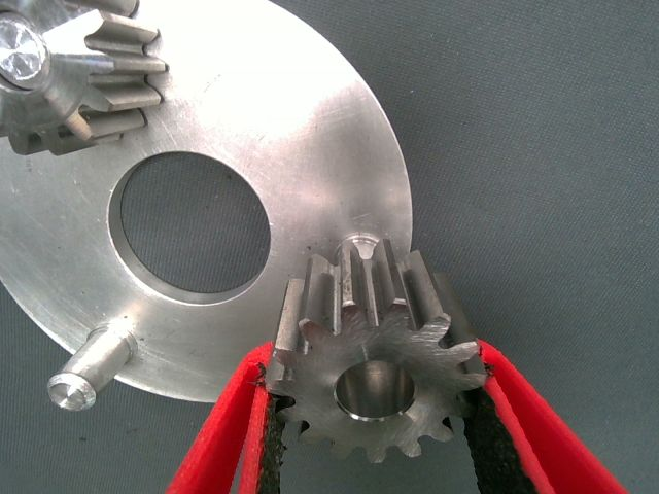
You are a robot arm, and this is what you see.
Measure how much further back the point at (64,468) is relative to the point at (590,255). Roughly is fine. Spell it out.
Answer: four centimetres
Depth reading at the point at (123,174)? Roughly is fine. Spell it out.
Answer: eleven centimetres
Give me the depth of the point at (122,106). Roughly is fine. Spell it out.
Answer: nine centimetres
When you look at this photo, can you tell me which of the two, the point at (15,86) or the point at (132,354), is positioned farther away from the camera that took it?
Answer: the point at (132,354)
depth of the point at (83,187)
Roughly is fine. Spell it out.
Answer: eleven centimetres
